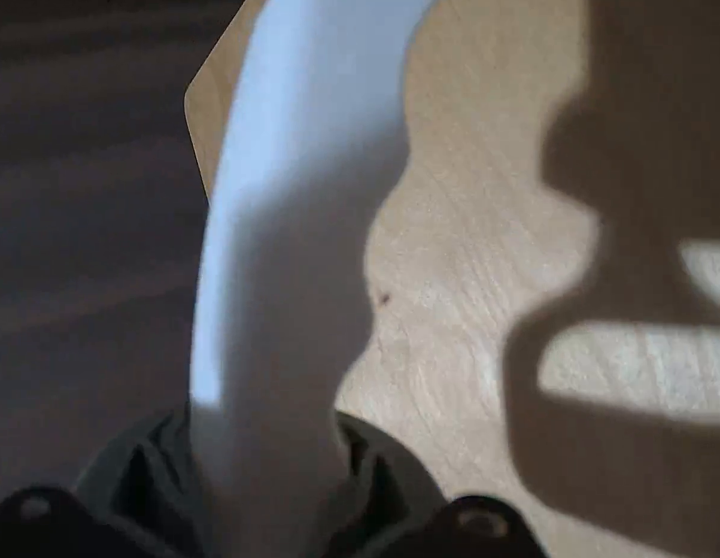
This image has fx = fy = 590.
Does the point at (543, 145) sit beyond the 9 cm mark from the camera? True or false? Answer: True.
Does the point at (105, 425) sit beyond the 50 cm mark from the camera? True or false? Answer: True.
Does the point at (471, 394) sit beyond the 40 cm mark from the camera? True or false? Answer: False.
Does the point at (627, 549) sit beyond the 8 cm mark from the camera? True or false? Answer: True.
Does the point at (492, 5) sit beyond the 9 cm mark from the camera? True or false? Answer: True.
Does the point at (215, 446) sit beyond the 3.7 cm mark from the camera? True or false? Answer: True.
